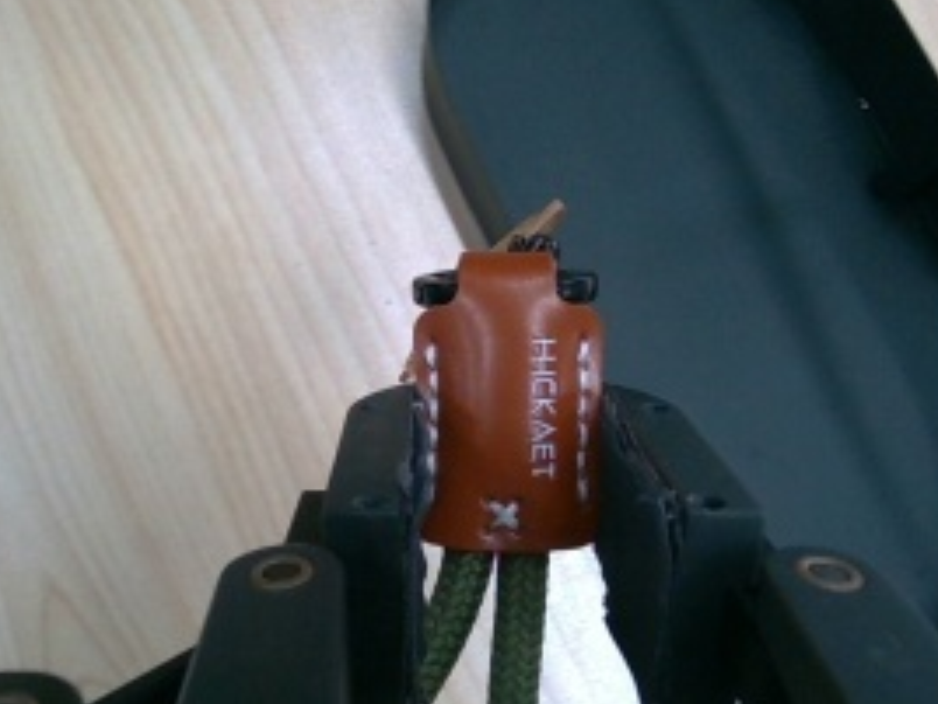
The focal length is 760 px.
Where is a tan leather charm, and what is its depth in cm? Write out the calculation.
Location: (509, 344)
Opposite edges: (425, 402), (596, 402)
Span in the image = 596 − 425 = 171 px
Actual span ≈ 2.1 cm
Depth = focal length × actual span ÷ span in the image = 760 × 2.1 ÷ 171 = 9.3 cm
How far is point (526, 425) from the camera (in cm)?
9.0
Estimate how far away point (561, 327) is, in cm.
9.0
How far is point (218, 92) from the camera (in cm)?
25.3
